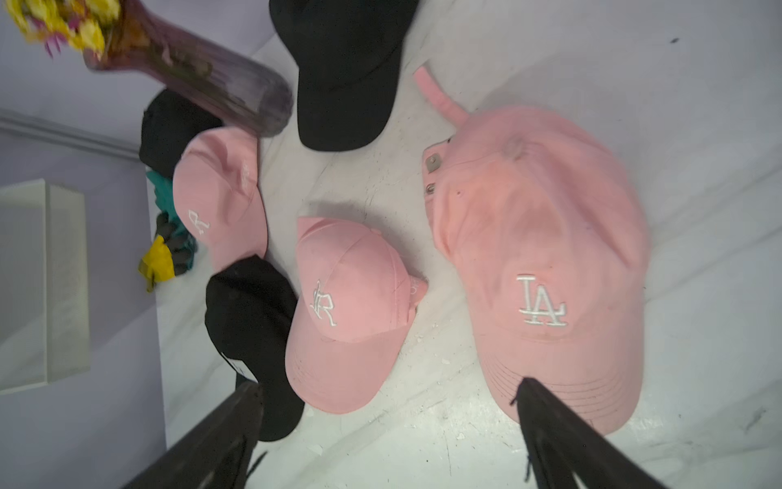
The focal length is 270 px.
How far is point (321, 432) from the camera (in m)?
0.40
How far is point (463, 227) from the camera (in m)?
0.24
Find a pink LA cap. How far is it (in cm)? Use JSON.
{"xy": [354, 316], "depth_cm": 29.4}
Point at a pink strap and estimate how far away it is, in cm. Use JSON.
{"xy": [430, 89], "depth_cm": 33.1}
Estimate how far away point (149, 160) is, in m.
0.53
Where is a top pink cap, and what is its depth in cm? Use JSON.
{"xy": [218, 202], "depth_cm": 45.1}
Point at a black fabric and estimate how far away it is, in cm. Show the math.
Location: (251, 298)
Endpoints: (229, 267), (300, 416)
Size in the image = √((300 - 229)² + (416 - 267)²) = 165 px
Actual size ≈ 24.1 cm
Distance = focal length × actual size / size in the image = 270 × 24.1 / 165 = 39.4 cm
